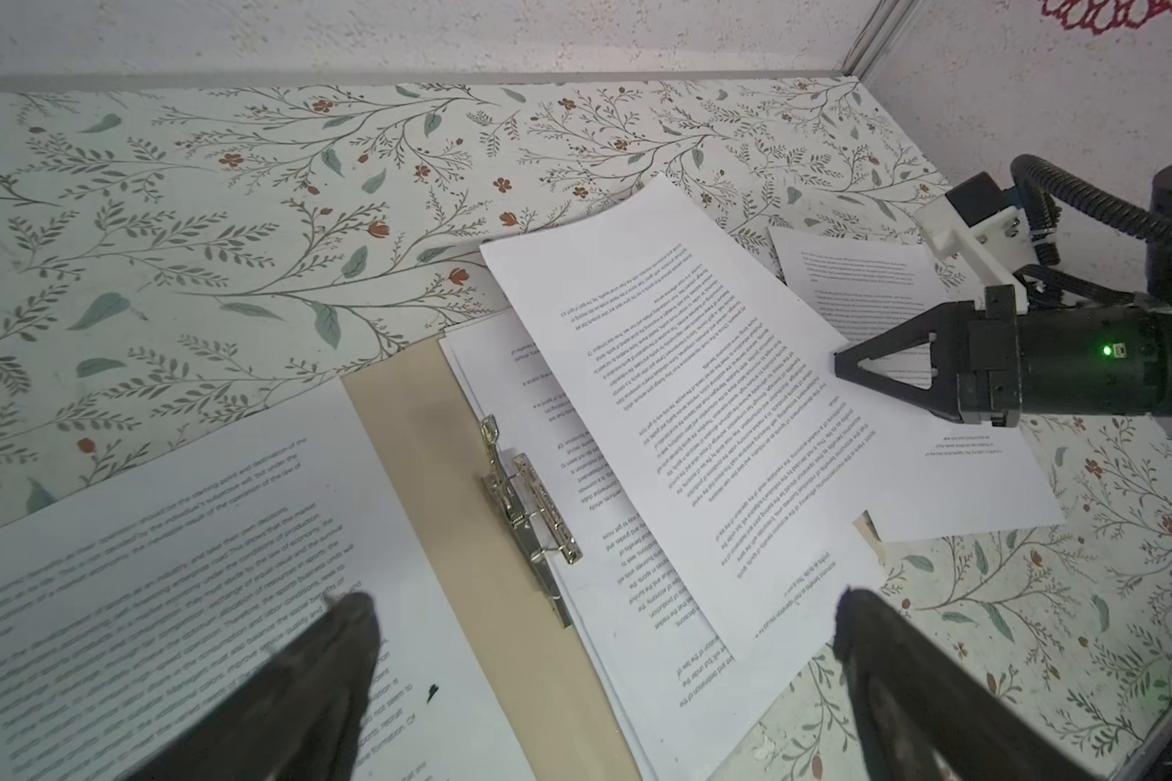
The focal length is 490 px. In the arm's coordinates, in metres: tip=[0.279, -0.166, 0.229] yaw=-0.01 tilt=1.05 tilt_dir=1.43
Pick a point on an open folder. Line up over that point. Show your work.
Open folder: pixel (427, 481)
Going straight down, the gripper lands at: (517, 660)
Error right in the picture ≈ -0.065 m
Error up in the picture ≈ 0.091 m
Picture right, in the arm's axes = (cos(yaw), sin(yaw)) = (cos(-0.01), sin(-0.01)) = (1.000, -0.010)
Picture up, in the arm's axes = (-sin(yaw), cos(yaw)) = (0.010, 1.000)
Move = error right * picture right + error up * picture up = -0.065 * (1.000, -0.010) + 0.091 * (0.010, 1.000) = (-0.064, 0.092) m
Goal = tip + move = (0.279, -0.166) + (-0.064, 0.092) = (0.215, -0.074) m
Length of the move = sqrt((-0.064)^2 + 0.092^2) = 0.112 m
Lined up before the move (within 0.02 m)? 0.112 >= 0.02, so no
